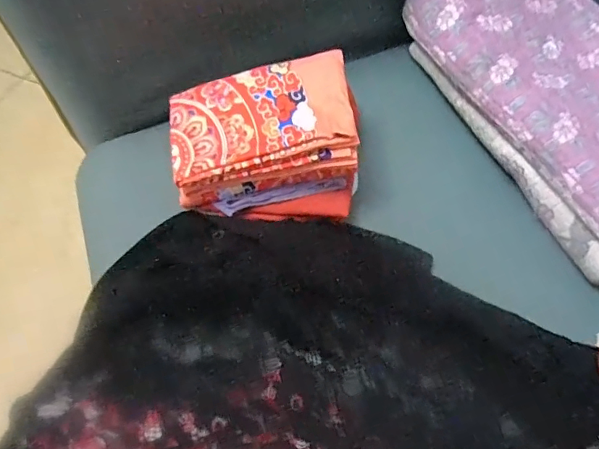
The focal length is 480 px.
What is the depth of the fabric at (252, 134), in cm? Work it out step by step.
Endpoints: (169, 133), (358, 133)
Actual size ≈ 21.4 cm
Apparent size = 358 − 169 = 189 px
Depth = focal length × actual size / apparent size = 480 × 21.4 / 189 = 54.3 cm
